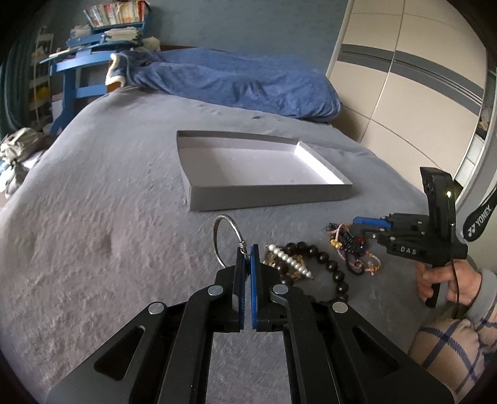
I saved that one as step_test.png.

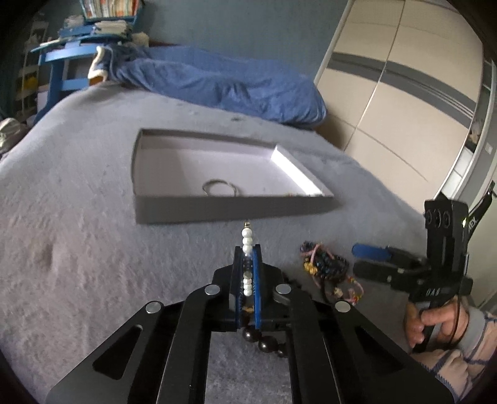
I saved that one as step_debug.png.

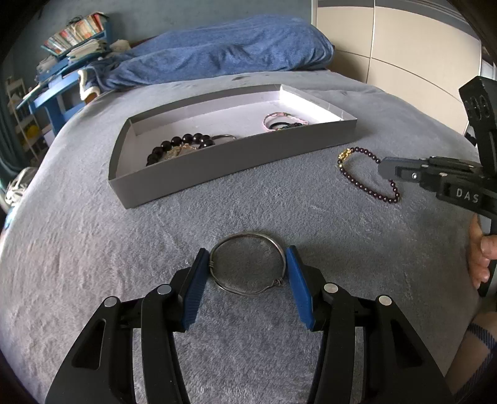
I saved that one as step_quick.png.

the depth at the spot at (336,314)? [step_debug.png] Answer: 6cm
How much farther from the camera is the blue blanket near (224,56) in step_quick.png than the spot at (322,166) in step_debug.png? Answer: 17cm
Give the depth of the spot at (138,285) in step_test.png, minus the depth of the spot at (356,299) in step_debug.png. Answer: -4cm
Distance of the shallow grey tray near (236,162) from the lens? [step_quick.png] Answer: 17cm
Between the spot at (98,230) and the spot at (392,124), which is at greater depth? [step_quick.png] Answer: the spot at (392,124)
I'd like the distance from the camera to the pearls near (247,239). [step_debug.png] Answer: 11cm
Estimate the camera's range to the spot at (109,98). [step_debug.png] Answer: 47cm
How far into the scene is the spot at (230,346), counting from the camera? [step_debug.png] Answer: 11cm
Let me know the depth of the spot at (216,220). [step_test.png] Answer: 17cm
